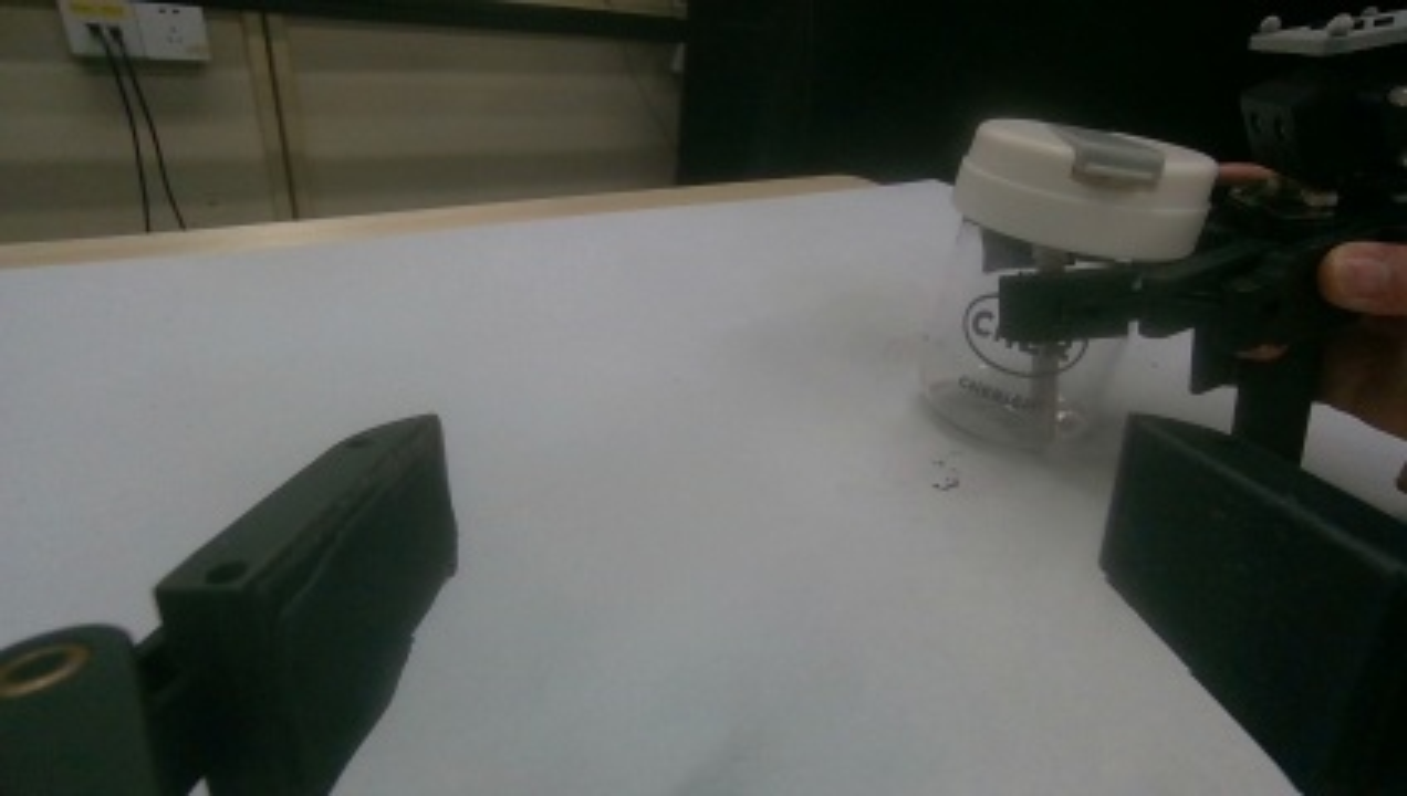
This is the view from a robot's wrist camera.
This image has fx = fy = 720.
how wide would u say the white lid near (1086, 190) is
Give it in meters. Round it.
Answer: 0.04 meters.
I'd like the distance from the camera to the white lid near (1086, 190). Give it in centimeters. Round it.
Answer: 23 centimeters.
